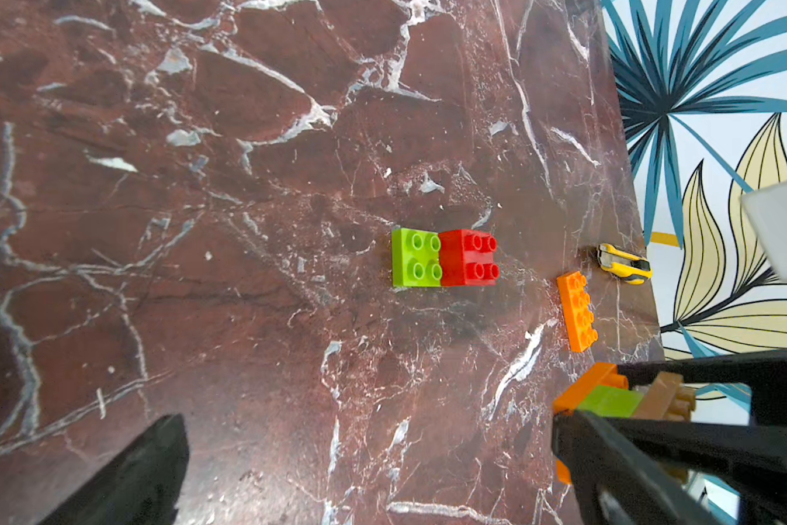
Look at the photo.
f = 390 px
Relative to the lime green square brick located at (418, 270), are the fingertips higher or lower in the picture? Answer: Lower.
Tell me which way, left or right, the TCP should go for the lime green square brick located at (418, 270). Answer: Right.
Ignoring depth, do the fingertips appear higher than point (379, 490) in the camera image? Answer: Yes.
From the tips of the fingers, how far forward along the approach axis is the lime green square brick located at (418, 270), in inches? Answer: ~5.1 in.
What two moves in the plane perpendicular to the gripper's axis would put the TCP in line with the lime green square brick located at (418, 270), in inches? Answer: Right 1.0 in; down 1.9 in.
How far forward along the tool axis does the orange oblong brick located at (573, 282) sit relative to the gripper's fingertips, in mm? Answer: ~232 mm.
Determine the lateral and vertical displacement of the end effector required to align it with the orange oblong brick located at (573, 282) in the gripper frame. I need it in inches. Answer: Right 7.2 in; down 5.3 in.
